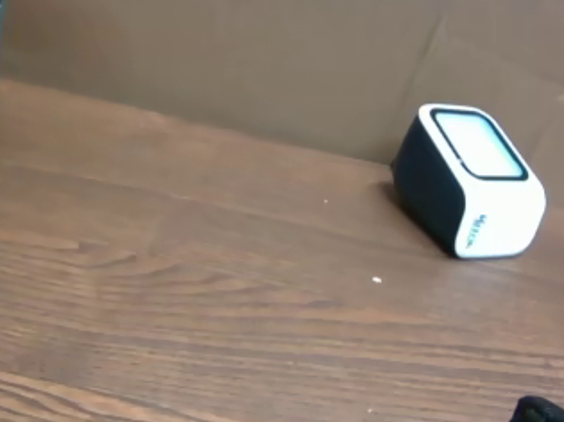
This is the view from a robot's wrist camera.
true distance the surface at x=405, y=145 to the scanner at pixel x=471, y=183 (centimeters): 8
distance camera to the scanner at pixel x=471, y=183 (centimeters): 49
farther item, the surface at x=405, y=145 vs the surface at x=516, y=363: surface at x=405, y=145
